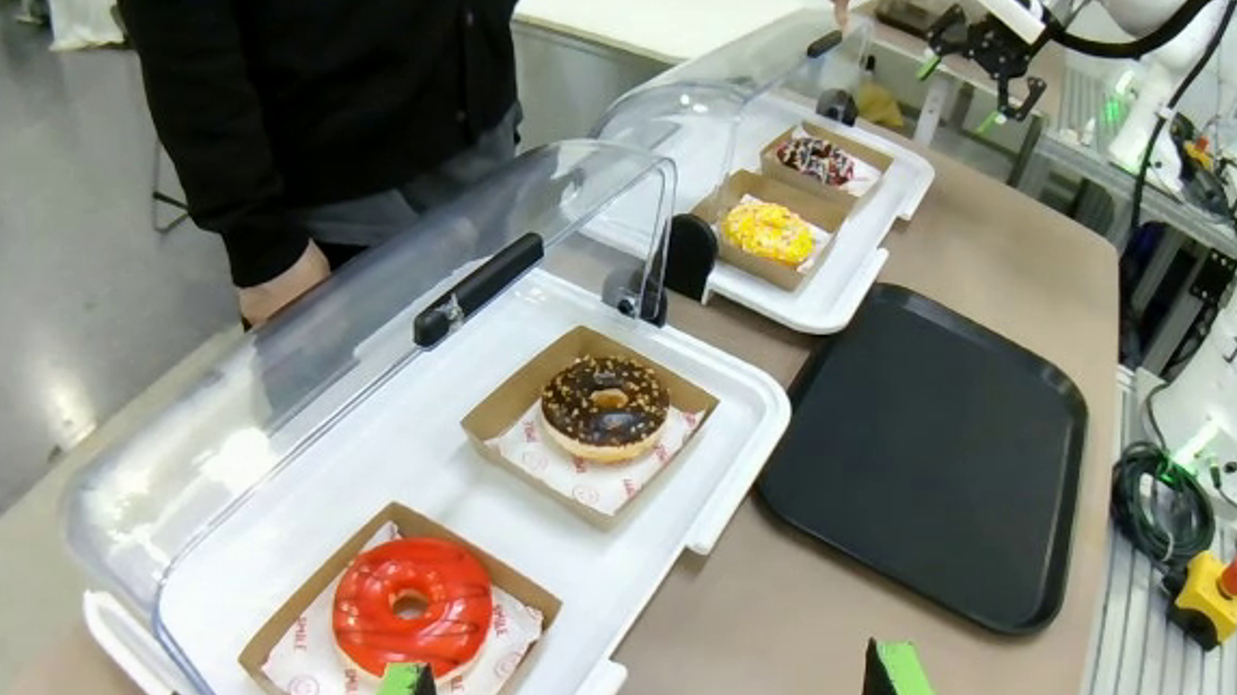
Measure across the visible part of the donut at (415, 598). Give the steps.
Physical size ≈ 9.1 cm
Edges: (335, 601), (490, 612)
Size in the image = sqrt((490 - 335)^2 + (612 - 601)^2) = 155 px
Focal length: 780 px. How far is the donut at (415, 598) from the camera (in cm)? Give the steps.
Distance from the camera = focal length * physical size / size in the image = 780 * 9.1 / 155 = 45.8 cm
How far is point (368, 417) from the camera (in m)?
0.562
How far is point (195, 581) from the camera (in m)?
0.454
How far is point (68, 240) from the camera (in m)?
2.019
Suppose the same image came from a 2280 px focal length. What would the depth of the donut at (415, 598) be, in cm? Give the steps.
Distance from the camera = focal length * physical size / size in the image = 2280 * 9.1 / 155 = 133.9 cm
